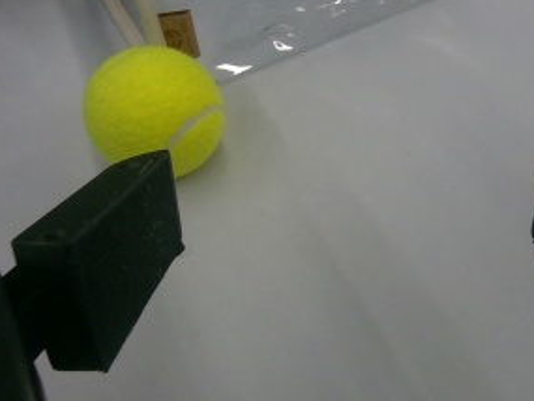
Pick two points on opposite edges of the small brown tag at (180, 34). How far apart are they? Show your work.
True size ≈ 1.6 cm
Edges: (165, 38), (194, 31)
Size in pixels = √((194 − 165)² + (38 − 31)²) = 30 px
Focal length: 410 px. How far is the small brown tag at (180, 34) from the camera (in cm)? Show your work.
Distance from the camera = focal length × true size ÷ size in pixels = 410 × 1.6 ÷ 30 = 21.9 cm
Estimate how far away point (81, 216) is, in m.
0.068
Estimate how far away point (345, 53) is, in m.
0.278
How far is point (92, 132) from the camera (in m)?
0.185
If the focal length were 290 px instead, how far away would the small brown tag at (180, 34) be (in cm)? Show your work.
Distance from the camera = focal length × true size ÷ size in pixels = 290 × 1.6 ÷ 30 = 15.5 cm
